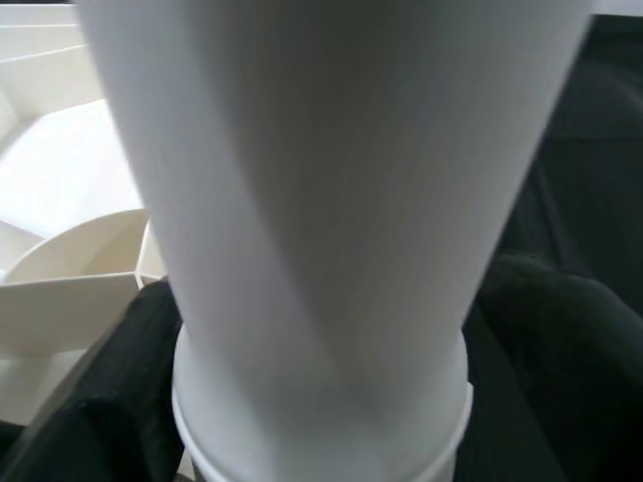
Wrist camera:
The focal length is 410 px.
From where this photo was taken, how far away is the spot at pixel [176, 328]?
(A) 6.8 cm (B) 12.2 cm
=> A
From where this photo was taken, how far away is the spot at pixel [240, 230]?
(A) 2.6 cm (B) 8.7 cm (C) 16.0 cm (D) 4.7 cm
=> D
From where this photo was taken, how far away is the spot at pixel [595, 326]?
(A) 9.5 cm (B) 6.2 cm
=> B
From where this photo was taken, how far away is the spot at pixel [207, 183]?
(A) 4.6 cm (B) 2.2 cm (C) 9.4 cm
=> A
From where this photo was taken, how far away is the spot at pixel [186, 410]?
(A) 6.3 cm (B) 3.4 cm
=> A
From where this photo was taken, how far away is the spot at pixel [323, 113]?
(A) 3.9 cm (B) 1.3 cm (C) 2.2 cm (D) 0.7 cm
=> A
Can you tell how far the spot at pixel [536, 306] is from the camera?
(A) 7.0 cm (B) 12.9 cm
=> A
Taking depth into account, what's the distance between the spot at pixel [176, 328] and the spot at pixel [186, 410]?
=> 1.3 cm
